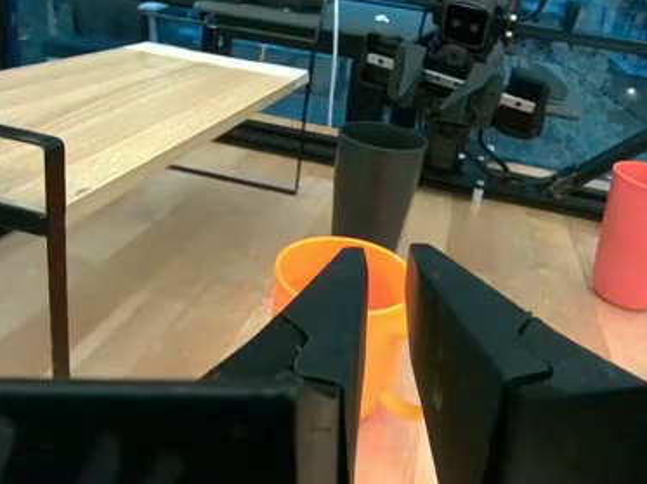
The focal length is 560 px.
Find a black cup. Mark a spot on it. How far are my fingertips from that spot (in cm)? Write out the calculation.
Where the fingertips would meet: at (388, 275), depth ≈ 11.0 cm
Black cup: at (379, 156), depth ≈ 45.7 cm
Forward = object depth − fingertip depth = 45.7 − 11.0 = 34.7 cm
Right of the fingertips ≈ 2.5 cm
Down from the fingertips ≈ -3.6 cm
Total distance = √(forward² + right² + down²) = √(34.7² + 2.5² + (-3.6)²) = 35.0 cm
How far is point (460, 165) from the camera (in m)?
0.763
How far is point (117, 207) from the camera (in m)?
0.589
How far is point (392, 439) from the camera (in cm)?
34.7
